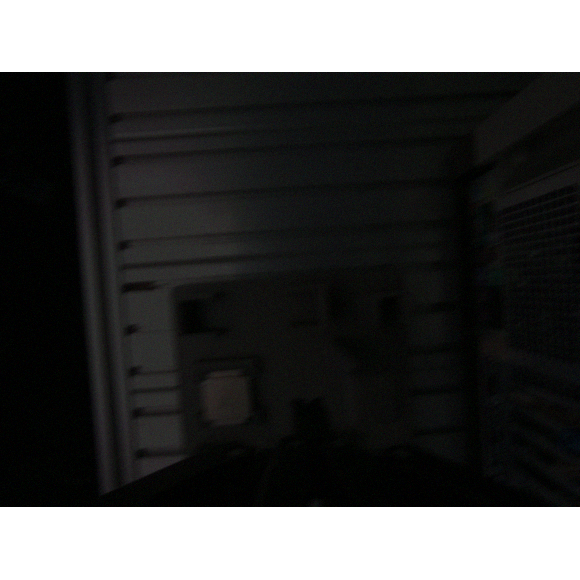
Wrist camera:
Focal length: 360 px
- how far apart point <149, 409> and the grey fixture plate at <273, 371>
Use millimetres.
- 126 mm.
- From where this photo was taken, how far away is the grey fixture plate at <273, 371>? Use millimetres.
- 335 mm.
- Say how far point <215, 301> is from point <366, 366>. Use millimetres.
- 170 mm.
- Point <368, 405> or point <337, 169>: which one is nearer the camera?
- Point <368, 405>.
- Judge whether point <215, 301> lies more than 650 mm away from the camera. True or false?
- False.
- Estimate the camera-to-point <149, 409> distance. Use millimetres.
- 342 mm.
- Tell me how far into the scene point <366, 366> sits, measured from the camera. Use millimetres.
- 213 mm.
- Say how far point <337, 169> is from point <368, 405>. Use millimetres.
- 228 mm.
